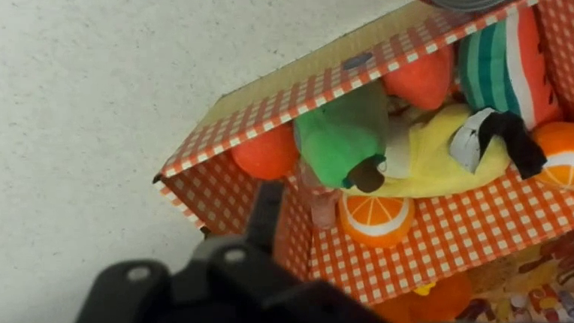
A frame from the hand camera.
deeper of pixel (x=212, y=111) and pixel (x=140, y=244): Pixel (x=140, y=244)
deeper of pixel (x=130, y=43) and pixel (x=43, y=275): Pixel (x=43, y=275)
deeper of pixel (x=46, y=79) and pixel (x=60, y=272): Pixel (x=60, y=272)
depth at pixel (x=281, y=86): 34.3cm
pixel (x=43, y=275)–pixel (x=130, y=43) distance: 25.4cm
